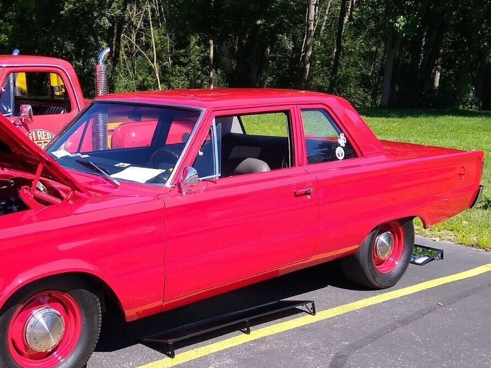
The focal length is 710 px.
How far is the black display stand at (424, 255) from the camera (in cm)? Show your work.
Opposite edges: (411, 252), (443, 258)
True size ≈ 29.6 cm
Apparent size = √((443 − 411)² + (258 − 252)²) = 33 px
Distance from the camera = focal length × true size ÷ apparent size = 710 × 29.6 ÷ 33 = 636.8 cm
